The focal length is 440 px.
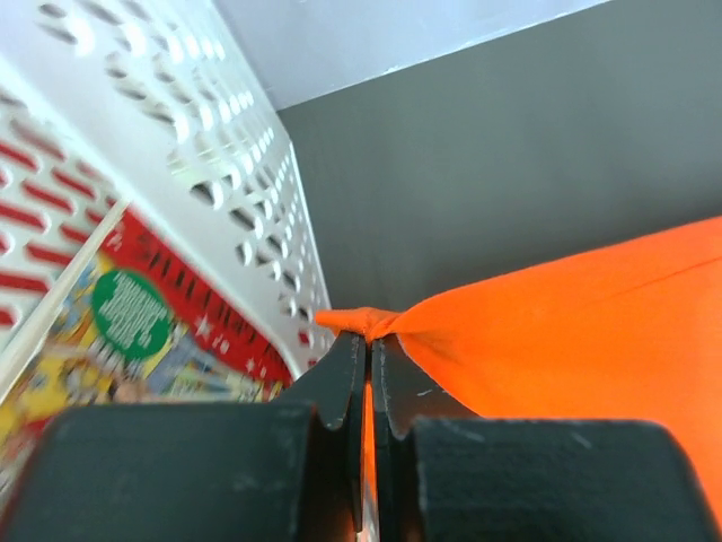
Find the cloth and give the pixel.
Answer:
[564,328]

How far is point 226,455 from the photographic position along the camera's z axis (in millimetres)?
32

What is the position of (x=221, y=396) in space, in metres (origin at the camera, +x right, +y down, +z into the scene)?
(-0.056, 0.048, 0.170)

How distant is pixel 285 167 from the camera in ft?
0.800

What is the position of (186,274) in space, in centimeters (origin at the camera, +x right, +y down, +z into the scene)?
(-7.2, 0.1, 17.6)

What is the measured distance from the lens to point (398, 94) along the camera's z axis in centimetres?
28.3

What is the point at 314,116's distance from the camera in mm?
287

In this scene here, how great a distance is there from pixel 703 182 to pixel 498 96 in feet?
0.423

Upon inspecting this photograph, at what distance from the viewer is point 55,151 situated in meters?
0.174

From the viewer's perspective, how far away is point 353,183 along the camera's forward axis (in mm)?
276

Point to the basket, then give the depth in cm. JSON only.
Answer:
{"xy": [226, 168], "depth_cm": 14.1}

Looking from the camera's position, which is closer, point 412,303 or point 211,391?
point 211,391

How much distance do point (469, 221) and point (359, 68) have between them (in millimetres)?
118

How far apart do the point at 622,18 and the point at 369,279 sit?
0.229 m

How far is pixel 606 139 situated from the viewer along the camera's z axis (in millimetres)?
263

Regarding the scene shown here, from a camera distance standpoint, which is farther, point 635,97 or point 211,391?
point 635,97

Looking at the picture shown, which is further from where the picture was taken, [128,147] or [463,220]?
[463,220]

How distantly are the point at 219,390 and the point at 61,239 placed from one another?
83 mm

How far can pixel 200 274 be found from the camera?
0.183 metres
